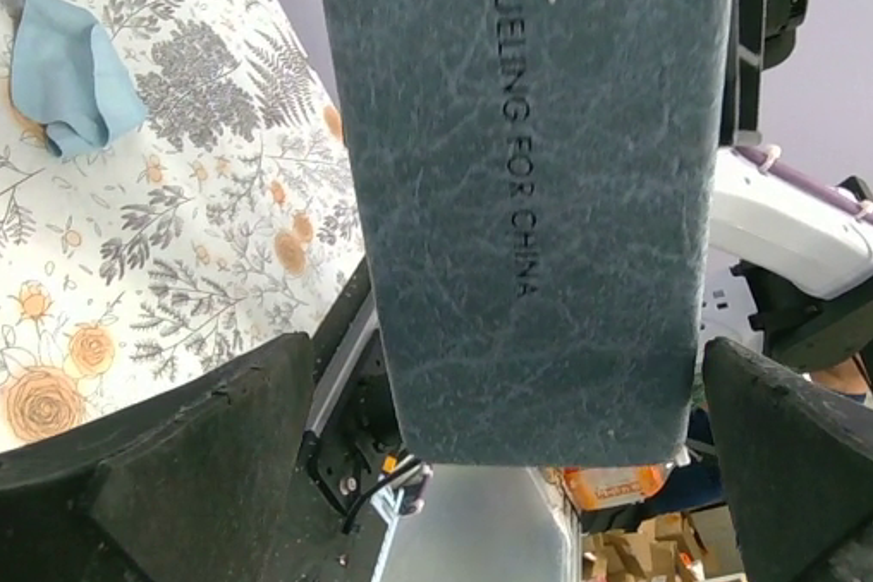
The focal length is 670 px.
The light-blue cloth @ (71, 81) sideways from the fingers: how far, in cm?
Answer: 25.9 cm left
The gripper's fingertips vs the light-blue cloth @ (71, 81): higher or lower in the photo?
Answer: Lower
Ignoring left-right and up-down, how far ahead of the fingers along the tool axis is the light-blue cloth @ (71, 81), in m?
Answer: About 0.251 m
